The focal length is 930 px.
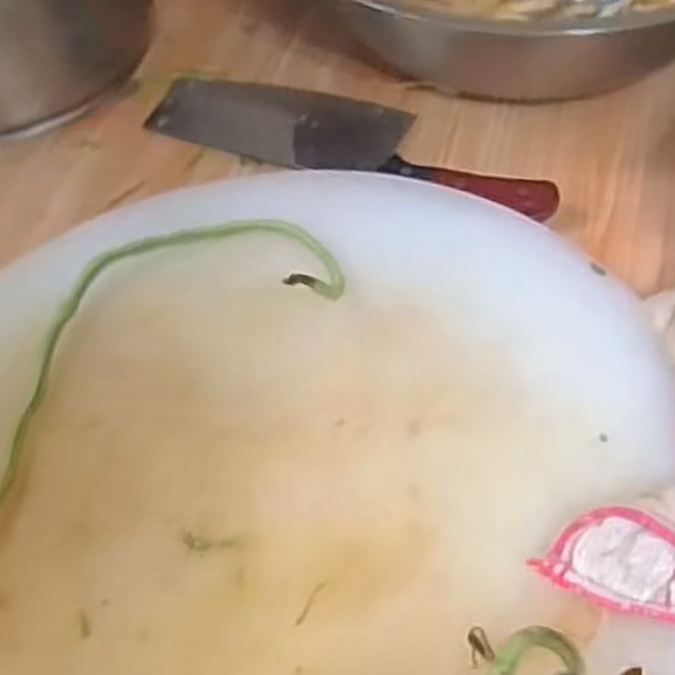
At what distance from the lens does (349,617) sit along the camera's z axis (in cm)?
38.6

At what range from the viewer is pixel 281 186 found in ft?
1.861

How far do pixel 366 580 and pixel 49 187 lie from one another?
0.353m

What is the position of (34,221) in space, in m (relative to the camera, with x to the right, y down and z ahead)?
(-0.187, -0.072, 0.595)

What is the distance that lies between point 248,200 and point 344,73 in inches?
6.19

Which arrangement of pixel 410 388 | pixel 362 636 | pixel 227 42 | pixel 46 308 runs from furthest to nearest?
pixel 227 42
pixel 46 308
pixel 410 388
pixel 362 636

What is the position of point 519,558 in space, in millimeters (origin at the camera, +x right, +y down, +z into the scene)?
(79, 95, 393)

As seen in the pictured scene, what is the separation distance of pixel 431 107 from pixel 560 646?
0.434 m

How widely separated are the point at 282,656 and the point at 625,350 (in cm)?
21.8

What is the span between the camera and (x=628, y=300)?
18.70 inches

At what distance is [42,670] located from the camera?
0.383 m

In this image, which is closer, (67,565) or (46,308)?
(67,565)

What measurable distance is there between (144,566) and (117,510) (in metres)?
0.032

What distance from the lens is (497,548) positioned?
0.398m

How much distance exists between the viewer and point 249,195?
56.1 centimetres

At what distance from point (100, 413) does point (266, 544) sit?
0.367 feet

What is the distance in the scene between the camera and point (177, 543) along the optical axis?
0.415 meters

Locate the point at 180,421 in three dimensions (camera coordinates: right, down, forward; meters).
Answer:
(-0.075, 0.041, 0.457)

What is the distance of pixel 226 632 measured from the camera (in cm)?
39.0

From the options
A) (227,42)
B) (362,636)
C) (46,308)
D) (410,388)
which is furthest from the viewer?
(227,42)

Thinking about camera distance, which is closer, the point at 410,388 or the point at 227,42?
the point at 410,388

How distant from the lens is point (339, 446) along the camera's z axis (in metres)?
0.440
